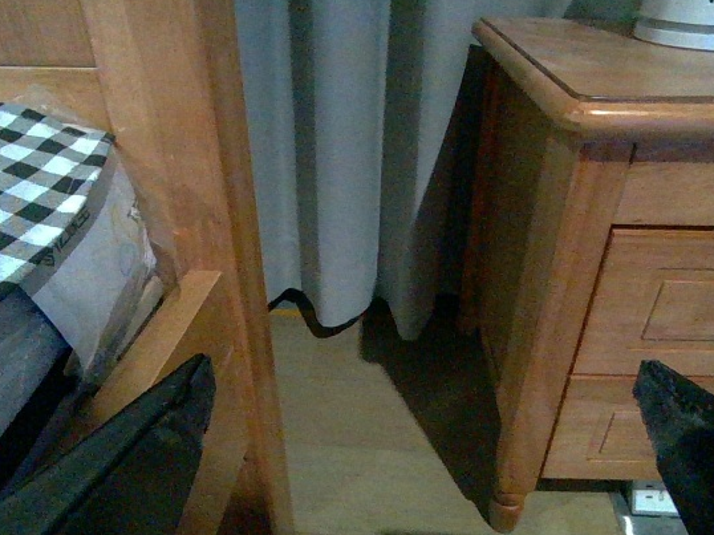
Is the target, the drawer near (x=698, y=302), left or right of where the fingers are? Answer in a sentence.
The drawer near (x=698, y=302) lies to the gripper's right.
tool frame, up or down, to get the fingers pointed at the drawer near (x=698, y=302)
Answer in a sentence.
In the tool frame, pointing straight at the drawer near (x=698, y=302) requires the gripper to move down.
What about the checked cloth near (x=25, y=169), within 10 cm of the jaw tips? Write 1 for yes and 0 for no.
0
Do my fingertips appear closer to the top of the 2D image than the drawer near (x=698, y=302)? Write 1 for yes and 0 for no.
0.
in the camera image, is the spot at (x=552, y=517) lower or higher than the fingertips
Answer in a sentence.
In the camera image, the spot at (x=552, y=517) appears lower than the fingertips.
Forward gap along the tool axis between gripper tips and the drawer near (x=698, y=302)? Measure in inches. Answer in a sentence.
The forward distance from the fingertips along the approach axis to the drawer near (x=698, y=302) is 11 in.
